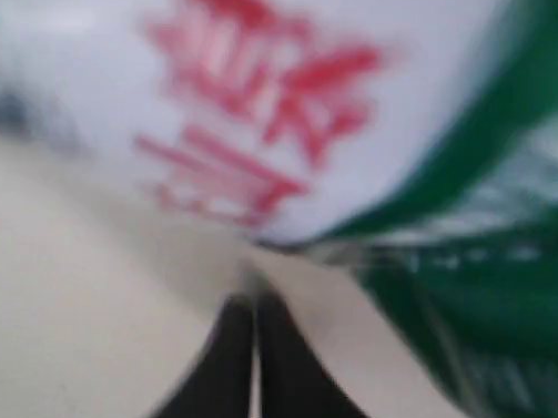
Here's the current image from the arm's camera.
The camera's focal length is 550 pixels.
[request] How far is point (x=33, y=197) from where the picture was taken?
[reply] Roughly 10.8 cm
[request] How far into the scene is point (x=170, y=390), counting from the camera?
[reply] Roughly 12.4 cm
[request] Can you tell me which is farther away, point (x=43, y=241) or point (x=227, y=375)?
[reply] Point (x=43, y=241)
